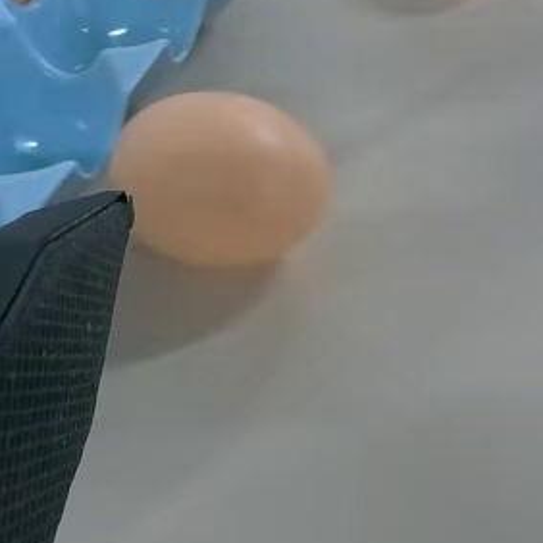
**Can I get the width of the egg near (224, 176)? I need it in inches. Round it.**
About 2 inches

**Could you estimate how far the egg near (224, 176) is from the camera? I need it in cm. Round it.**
About 16 centimeters

